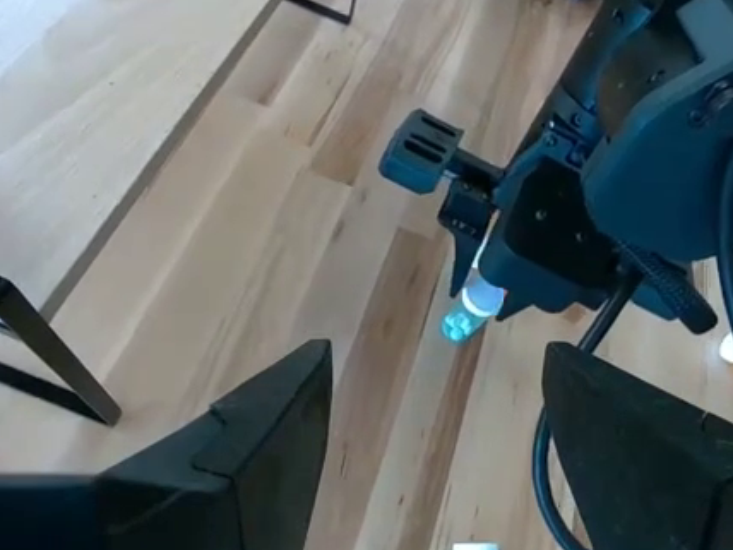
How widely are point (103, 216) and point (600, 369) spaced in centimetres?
21.4

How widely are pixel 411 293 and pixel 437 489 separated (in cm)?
13.9

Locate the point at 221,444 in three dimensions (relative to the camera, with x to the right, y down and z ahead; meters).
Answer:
(-0.017, 0.020, 0.065)

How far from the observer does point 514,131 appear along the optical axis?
1.674 ft

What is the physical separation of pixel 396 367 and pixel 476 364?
0.198 ft

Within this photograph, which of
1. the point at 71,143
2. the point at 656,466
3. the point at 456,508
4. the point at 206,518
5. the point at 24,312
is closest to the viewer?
the point at 206,518

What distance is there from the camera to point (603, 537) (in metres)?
0.08

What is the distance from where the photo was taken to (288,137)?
46.3 cm

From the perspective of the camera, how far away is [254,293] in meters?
0.40

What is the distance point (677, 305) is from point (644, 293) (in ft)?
0.05

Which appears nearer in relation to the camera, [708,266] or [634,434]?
[634,434]

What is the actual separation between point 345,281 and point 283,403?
13.21 inches

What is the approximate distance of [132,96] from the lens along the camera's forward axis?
268mm

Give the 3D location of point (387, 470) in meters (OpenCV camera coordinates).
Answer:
(0.014, 0.126, 0.358)

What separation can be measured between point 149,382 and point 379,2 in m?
0.43

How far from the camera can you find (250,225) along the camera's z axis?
16.55 inches

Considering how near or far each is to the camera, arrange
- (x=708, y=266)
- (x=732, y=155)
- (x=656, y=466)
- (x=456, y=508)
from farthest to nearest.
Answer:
(x=708, y=266), (x=456, y=508), (x=732, y=155), (x=656, y=466)

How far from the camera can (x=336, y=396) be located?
1.225 feet

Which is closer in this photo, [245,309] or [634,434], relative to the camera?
[634,434]

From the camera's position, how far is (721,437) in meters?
0.07

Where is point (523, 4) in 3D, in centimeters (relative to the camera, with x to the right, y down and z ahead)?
(17.4, -30.0, 60.1)

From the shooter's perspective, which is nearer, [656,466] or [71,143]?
[656,466]

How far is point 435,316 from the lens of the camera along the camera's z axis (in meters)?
0.41
